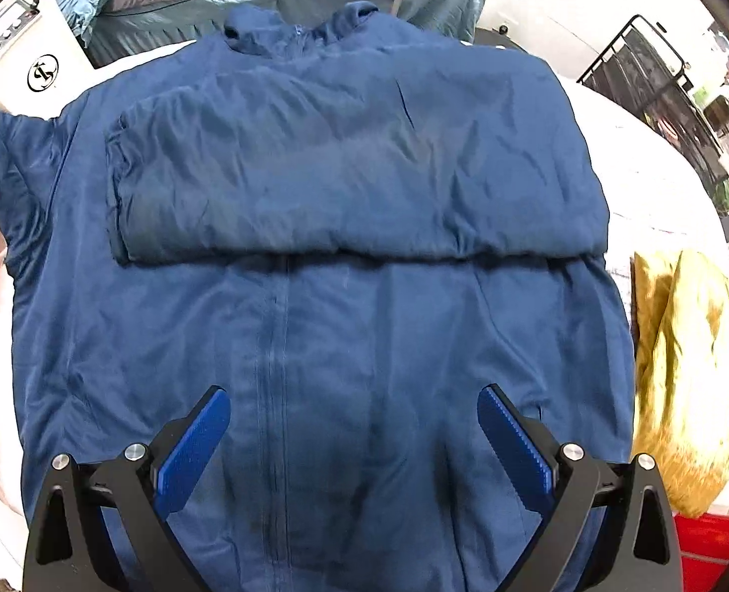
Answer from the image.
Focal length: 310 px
[request] How far from the camera would you say the zipper at 272,375 is?
[reply] 0.184 m
[request] what depth is the jacket at 332,325 at
[reply] 0.198 m
[request] How far away from the viewer does pixel 237,337 sit?
[reply] 0.186 m
[request] please estimate depth for pixel 414,340
[reply] 0.201 m
[request] What is the depth value of pixel 370,368?
[reply] 0.194 m
